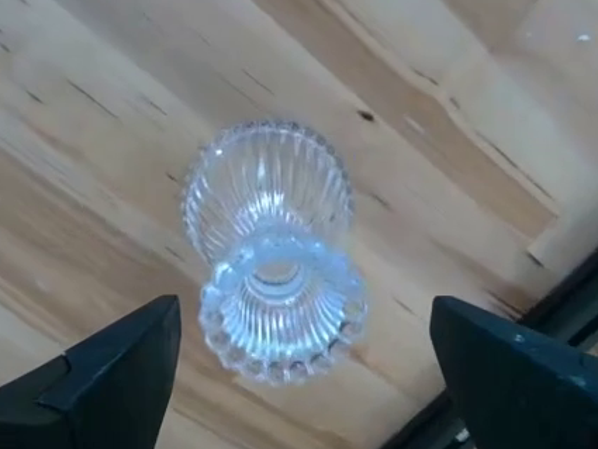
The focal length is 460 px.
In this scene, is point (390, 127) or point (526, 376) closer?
point (526, 376)

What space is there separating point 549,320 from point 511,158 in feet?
0.29

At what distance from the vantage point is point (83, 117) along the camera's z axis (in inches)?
7.07

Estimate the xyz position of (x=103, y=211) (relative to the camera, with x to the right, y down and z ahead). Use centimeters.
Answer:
(-8.6, -0.6, 19.4)

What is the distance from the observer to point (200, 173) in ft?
0.63

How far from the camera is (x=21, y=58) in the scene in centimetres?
16.9

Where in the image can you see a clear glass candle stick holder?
[270,268]

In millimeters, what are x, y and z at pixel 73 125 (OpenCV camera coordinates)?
(-92, -40, 180)

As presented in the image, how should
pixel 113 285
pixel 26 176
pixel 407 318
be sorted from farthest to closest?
pixel 407 318, pixel 113 285, pixel 26 176

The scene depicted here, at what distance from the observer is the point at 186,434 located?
9.62 inches

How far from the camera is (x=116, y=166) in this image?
0.618ft

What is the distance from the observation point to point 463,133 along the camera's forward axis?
20.3 cm

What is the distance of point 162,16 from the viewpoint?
0.561ft

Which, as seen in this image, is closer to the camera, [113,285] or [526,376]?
[526,376]

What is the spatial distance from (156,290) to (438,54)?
0.528 feet

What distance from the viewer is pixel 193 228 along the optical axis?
0.20 metres

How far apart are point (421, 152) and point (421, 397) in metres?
0.14
